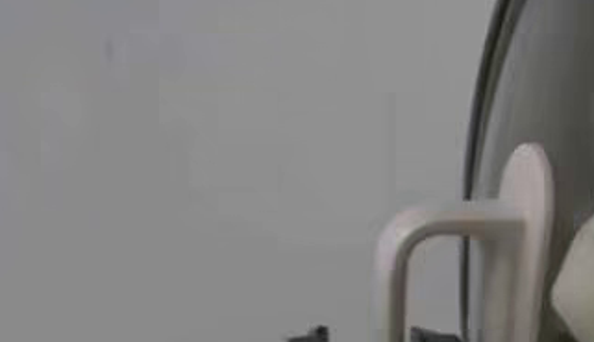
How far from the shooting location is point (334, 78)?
1.578 feet

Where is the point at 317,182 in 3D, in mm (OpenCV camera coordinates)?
(17, 9, 482)

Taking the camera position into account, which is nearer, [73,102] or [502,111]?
[502,111]

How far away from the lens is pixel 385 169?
18.92 inches

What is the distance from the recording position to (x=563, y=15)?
0.815ft

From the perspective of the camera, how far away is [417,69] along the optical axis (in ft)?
1.57

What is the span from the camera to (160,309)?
1.591 feet

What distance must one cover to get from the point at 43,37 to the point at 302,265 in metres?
0.26

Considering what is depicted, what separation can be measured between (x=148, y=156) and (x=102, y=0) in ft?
0.40

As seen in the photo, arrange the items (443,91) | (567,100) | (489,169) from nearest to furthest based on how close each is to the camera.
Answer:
(567,100) < (489,169) < (443,91)

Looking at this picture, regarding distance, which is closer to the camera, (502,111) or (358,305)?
(502,111)

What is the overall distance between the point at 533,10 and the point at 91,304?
391 millimetres

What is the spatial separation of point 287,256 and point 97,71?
20.5 cm

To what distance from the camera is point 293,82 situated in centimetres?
48.2

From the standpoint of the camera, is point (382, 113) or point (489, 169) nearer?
point (489, 169)

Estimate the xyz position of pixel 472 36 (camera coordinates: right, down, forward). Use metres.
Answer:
(0.140, -0.106, 0.477)

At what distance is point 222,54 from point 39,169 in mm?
167

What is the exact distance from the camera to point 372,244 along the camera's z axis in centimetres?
48.1

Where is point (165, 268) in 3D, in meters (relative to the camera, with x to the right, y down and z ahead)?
(-0.103, 0.078, 0.485)

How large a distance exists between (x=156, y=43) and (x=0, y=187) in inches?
6.48

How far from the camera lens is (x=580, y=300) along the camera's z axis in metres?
0.23

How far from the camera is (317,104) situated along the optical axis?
1.580 feet

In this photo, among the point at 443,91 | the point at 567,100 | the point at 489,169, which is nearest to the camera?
the point at 567,100
